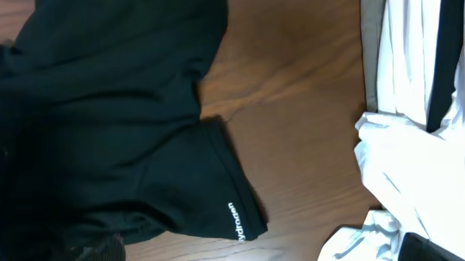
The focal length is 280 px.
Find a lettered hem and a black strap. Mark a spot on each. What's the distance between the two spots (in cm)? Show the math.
Lettered hem: pixel (231, 221), depth ≈ 33.2 cm
Black strap: pixel (440, 59), depth ≈ 31.2 cm
Offset in the image plane ≈ 30.3 cm
Depth offset = 33.2 - 31.2 = 2.0 cm
Straight-line distance = √(offset in the image plane² + depth offset²) = √(30.3² + 2.0²) = 30.4 cm
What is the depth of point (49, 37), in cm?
35.8
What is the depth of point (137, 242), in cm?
33.9
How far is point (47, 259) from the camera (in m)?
0.339
